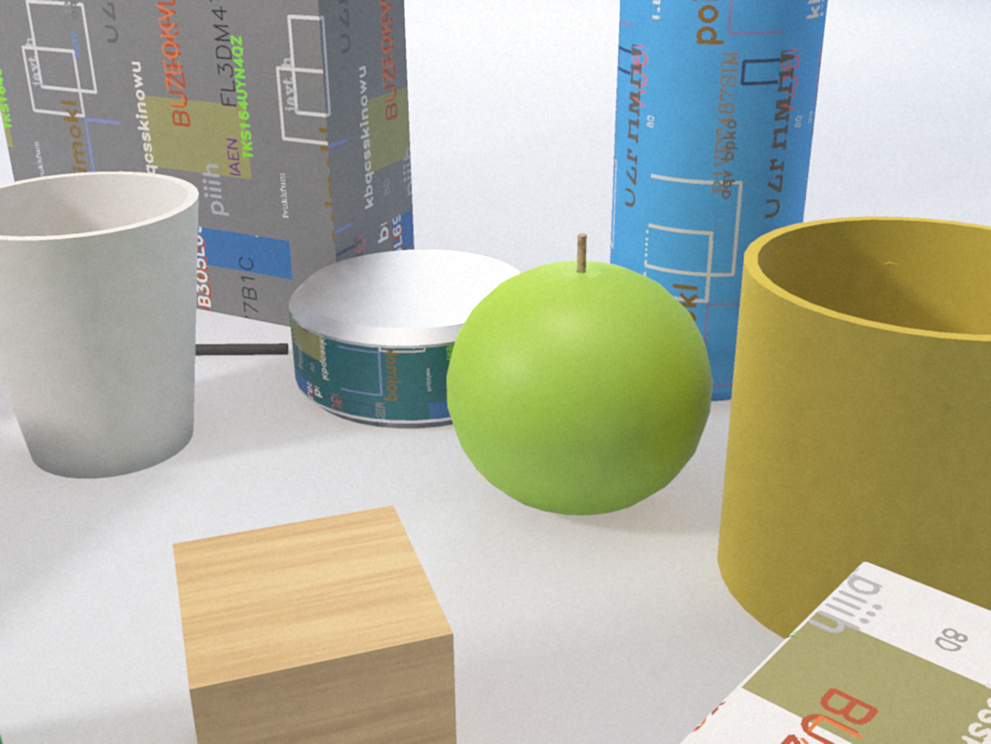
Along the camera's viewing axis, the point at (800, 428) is 23.8cm out.
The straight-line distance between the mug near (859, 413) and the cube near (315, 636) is 11.8cm.
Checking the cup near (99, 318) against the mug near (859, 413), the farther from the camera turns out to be the cup.
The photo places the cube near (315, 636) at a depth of 19.1cm.
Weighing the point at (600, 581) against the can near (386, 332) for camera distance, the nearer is the point at (600, 581).
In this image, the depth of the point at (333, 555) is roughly 21.3cm.
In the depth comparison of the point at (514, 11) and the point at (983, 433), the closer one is the point at (983, 433).
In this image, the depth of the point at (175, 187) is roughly 33.9cm.
